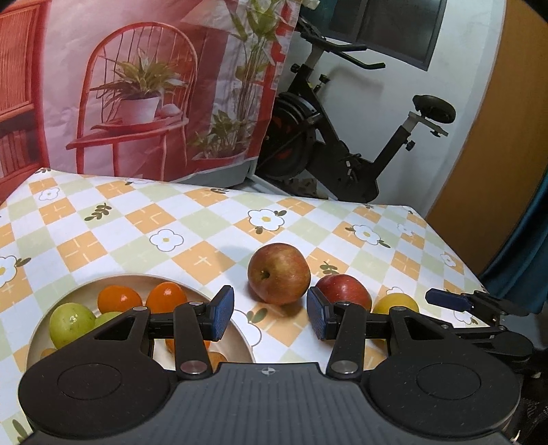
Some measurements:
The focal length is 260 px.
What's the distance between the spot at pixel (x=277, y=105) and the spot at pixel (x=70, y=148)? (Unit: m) 1.026 metres
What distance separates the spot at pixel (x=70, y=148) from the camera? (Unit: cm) 52.5 centimetres
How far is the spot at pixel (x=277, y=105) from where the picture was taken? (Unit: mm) 1239 millimetres
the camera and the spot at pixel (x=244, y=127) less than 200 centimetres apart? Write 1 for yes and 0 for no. 1
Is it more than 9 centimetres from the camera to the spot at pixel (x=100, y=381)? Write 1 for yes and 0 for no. 0
